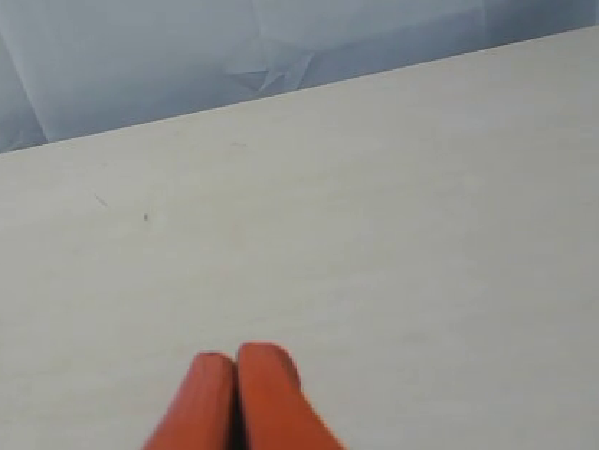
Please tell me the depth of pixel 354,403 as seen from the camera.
34.4 cm.

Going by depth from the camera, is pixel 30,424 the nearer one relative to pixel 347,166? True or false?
True.

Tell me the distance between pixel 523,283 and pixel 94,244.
27.7 cm.

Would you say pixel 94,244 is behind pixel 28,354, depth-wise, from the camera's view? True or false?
True.

